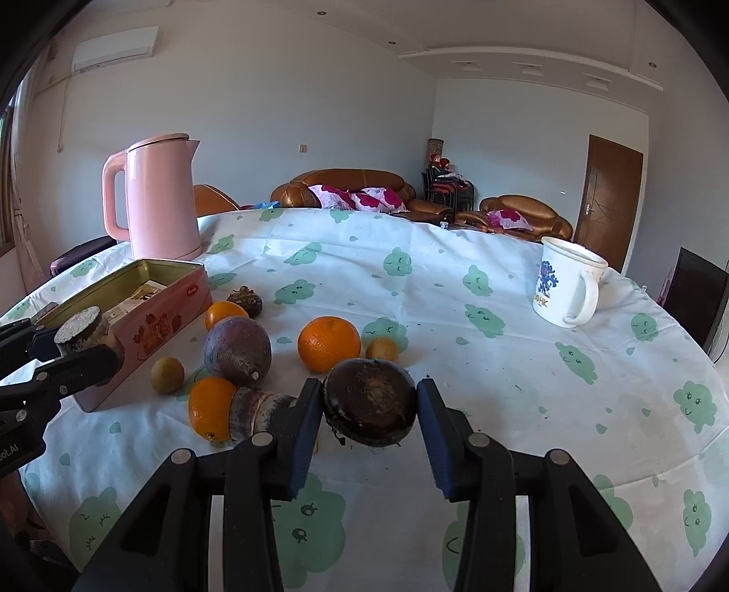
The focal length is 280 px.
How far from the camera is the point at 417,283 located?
1.208 ft

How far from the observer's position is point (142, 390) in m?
0.161

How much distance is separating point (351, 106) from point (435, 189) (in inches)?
66.93

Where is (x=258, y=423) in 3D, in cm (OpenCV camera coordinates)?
(-5.4, 5.5, 12.4)

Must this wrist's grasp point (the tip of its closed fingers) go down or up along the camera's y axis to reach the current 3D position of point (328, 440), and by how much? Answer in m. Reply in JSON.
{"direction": "down", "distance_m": 0.039}

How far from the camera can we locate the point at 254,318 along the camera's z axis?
0.266m

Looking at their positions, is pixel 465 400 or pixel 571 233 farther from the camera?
pixel 571 233

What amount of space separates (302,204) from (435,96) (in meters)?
3.437

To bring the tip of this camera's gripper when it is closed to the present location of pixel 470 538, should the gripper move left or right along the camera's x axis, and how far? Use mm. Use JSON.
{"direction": "right", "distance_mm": 21}

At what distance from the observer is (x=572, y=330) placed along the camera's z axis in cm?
28.6

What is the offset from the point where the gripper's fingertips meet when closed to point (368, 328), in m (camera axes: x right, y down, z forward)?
(0.000, -0.023, 0.135)

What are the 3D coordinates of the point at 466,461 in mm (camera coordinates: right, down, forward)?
(29, 43, 70)

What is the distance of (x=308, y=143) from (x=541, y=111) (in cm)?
333.4

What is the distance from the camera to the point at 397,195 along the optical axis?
10.832 ft

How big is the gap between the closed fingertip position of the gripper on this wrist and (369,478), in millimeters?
53

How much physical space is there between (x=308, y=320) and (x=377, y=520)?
0.196 m

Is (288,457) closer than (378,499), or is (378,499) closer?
(288,457)

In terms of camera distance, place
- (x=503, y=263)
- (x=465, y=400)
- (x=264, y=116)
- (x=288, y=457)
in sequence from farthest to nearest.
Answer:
(x=264, y=116) > (x=503, y=263) > (x=465, y=400) > (x=288, y=457)

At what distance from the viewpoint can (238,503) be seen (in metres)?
0.050

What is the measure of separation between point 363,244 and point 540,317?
0.285 m

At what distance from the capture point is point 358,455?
0.146m

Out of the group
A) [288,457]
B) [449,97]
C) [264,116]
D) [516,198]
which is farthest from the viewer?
[449,97]

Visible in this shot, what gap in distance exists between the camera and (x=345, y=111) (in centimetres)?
269.8

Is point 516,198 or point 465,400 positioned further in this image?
point 516,198

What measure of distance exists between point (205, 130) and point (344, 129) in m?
1.663

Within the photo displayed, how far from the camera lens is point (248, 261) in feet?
1.321

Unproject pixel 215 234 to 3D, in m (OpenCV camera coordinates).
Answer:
(-0.295, -0.153, 0.471)
